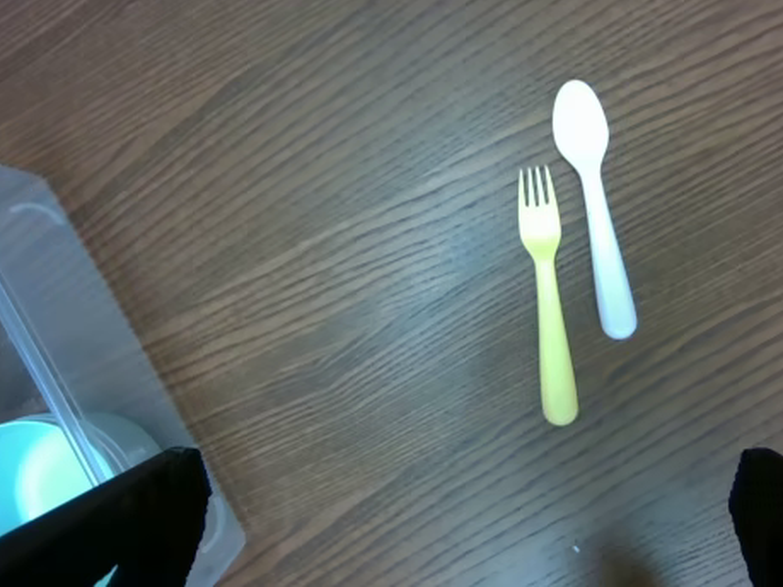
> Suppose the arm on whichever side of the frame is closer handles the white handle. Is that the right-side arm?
Yes.
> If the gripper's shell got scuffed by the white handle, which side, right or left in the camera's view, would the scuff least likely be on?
Left.
